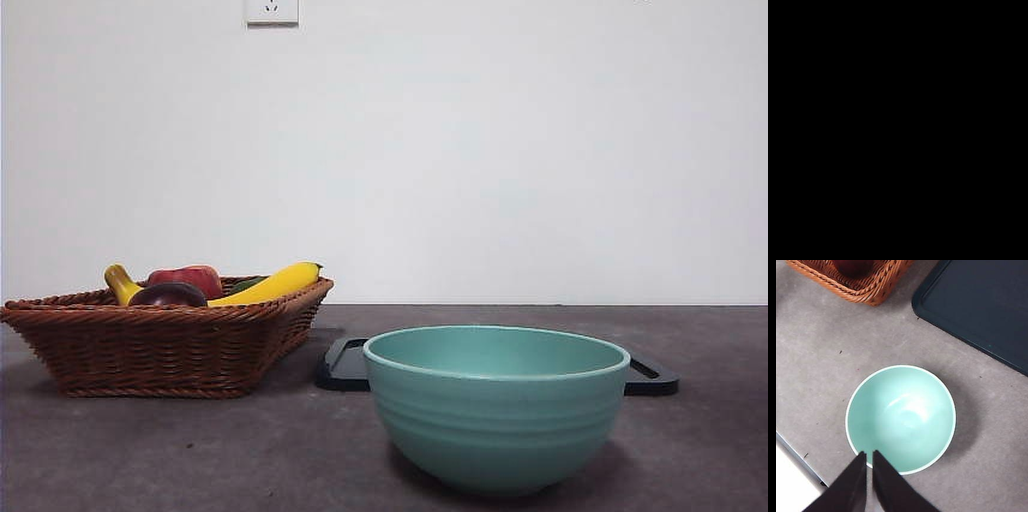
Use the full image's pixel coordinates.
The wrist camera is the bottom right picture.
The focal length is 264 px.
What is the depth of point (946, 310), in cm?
35.7
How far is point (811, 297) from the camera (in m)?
0.449
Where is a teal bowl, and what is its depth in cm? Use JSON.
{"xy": [902, 418], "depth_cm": 33.2}
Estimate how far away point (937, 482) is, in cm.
30.4
